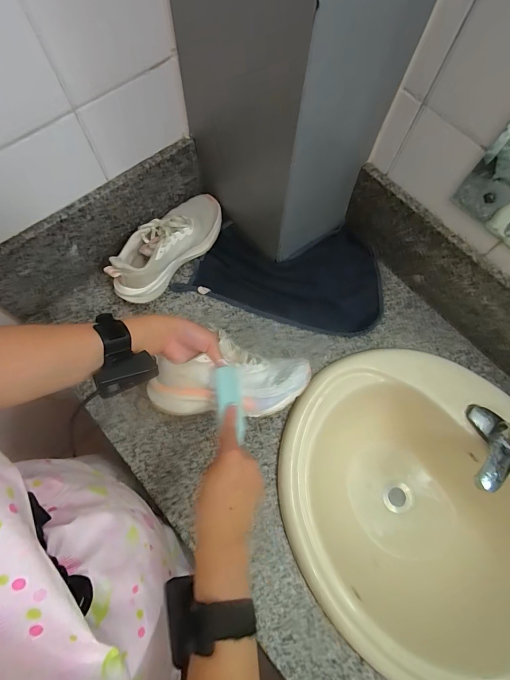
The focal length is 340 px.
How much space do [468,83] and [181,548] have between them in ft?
2.362

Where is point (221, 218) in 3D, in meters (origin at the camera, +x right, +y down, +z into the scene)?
(-0.064, -0.230, 0.650)

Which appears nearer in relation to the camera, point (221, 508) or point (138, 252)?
point (221, 508)

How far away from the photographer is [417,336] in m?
0.633

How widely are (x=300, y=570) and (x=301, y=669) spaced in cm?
11.3

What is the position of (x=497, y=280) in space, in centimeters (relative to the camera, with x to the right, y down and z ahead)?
(36.7, -9.0, 51.8)

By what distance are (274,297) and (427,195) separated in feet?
0.963

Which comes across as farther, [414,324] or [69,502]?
[414,324]

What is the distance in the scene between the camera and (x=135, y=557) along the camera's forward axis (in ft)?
1.167

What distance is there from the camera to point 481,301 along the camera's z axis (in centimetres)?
56.1

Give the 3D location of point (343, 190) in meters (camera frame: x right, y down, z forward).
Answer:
(0.161, -0.272, 0.623)

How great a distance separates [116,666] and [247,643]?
118 millimetres

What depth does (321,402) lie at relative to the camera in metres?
0.574

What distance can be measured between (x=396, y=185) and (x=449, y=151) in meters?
0.097

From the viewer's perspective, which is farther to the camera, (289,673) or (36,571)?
(289,673)

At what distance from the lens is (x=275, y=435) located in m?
0.562

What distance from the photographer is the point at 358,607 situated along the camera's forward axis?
1.611 ft

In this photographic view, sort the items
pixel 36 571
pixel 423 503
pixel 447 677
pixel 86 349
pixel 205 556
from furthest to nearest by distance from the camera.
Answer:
pixel 423 503
pixel 447 677
pixel 86 349
pixel 205 556
pixel 36 571

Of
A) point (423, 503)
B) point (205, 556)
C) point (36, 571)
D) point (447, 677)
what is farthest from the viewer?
point (423, 503)

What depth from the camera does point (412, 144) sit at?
0.504 meters

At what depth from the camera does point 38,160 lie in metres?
0.442

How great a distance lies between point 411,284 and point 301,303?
22.2cm

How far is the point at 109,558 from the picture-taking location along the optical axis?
32.5 centimetres
